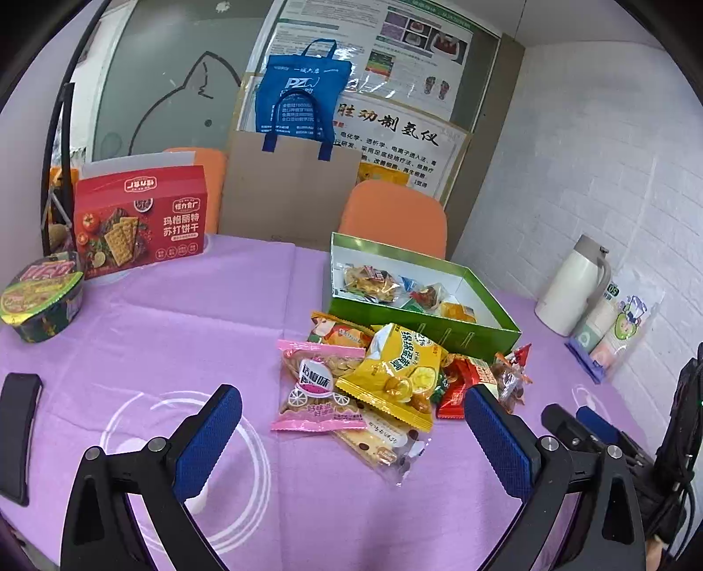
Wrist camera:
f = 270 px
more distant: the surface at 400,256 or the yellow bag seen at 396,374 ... surface at 400,256
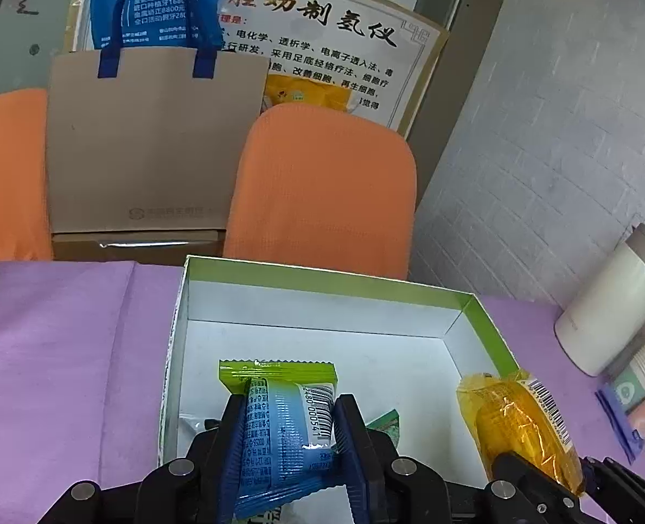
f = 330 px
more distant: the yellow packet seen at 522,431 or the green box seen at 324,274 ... green box
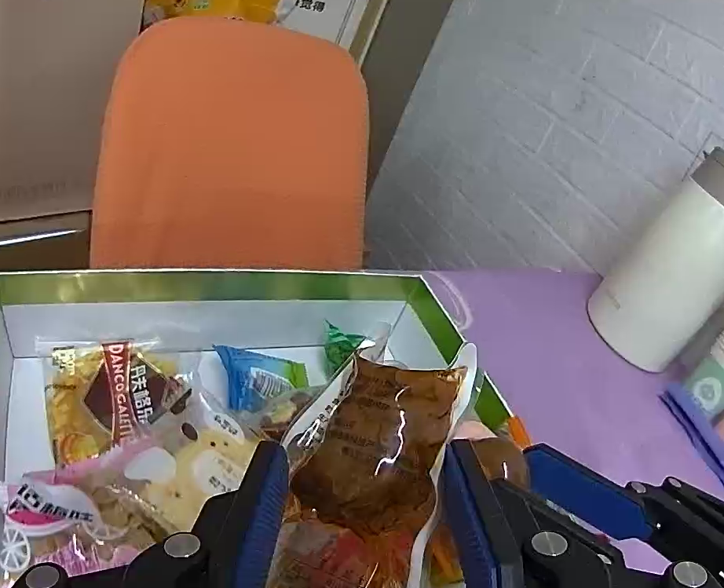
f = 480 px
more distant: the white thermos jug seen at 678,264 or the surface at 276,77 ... surface at 276,77
